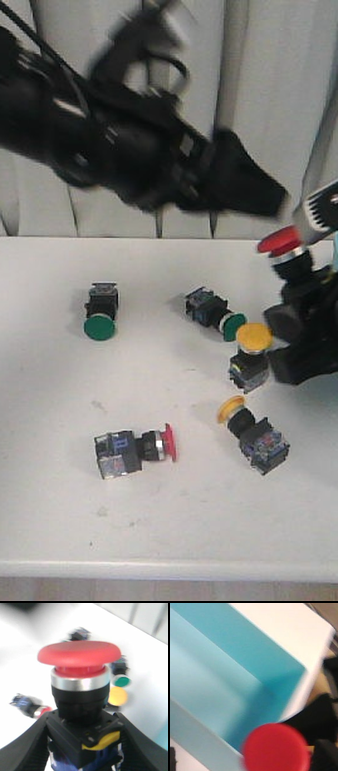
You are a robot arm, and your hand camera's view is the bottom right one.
The real-world distance between the blue floor at column 211, row 666 and the spot at pixel column 288, row 687 is approximately 6.0 in.
The depth of the blue floor at column 211, row 666 is 21.4 in.
Relative to the camera, the spot at pixel column 336, row 739 sits at a depth of 8.1 in.
From the camera's viewpoint, the closer of the spot at pixel column 332, row 685 and the spot at pixel column 199, row 682 is the spot at pixel column 332, row 685.
Between the spot at pixel column 300, row 647 and the spot at pixel column 263, row 707, the one that lies farther from the camera is the spot at pixel column 300, row 647.
From the viewpoint of this photo, the spot at pixel column 262, row 714 is 21.5 in away.
The range from the camera to the spot at pixel column 288, row 687 is 21.9 in.
